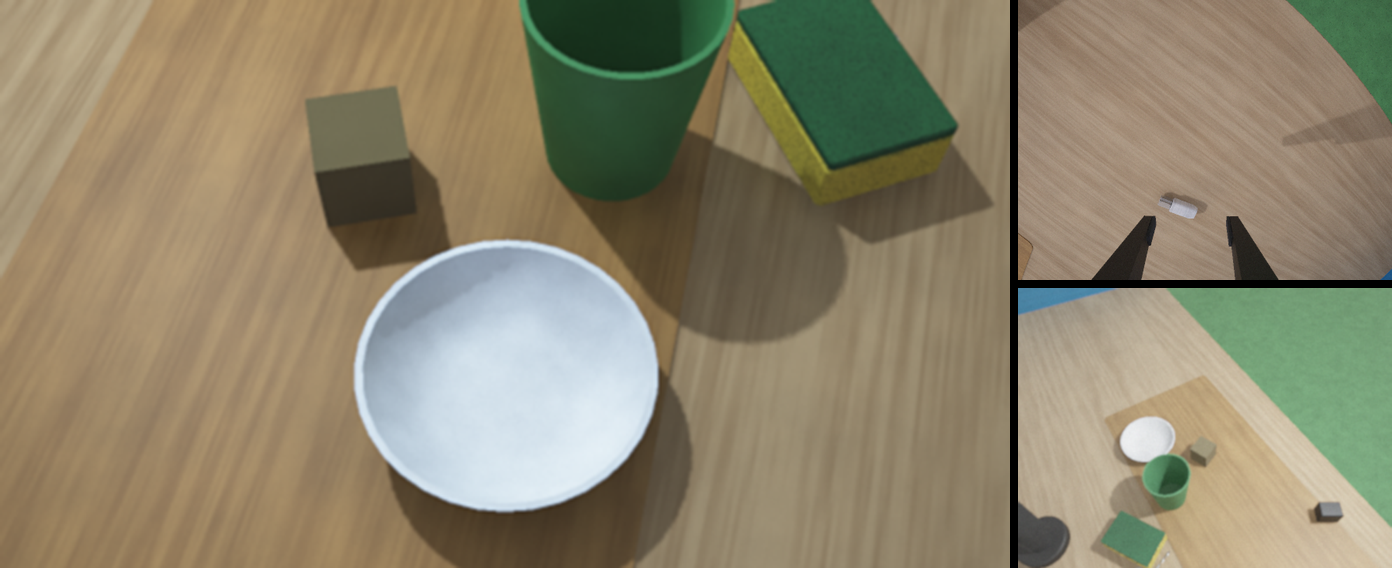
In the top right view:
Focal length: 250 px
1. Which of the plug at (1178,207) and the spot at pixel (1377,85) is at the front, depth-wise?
the plug at (1178,207)
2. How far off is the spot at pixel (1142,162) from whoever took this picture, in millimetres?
roughly 282 millimetres
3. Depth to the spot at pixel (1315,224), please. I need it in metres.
roughly 0.318 metres
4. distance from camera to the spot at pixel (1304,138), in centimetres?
roughly 28.2 centimetres
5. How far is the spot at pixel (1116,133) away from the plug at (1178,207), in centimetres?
roughly 11.0 centimetres
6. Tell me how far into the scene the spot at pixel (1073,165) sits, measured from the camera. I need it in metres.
roughly 0.281 metres
